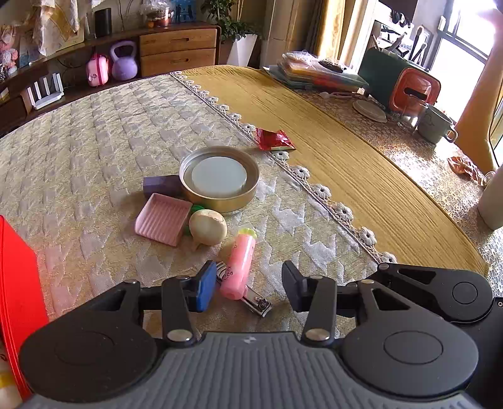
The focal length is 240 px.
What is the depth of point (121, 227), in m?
0.193
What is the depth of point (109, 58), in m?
1.062
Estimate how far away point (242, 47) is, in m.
1.354
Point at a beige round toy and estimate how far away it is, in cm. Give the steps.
Location: (208, 226)
Opposite edges: (189, 227), (227, 227)
Apparent size = 227 − 189 = 38 px
Physical size ≈ 3.0 cm
Depth = focal length × physical size / apparent size = 240 × 3.0 / 38 = 18.9 cm
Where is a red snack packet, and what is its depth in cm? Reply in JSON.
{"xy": [273, 140], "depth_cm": 27.3}
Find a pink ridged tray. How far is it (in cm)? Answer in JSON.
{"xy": [163, 219], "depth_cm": 19.9}
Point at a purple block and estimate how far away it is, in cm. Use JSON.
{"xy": [160, 186], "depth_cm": 20.9}
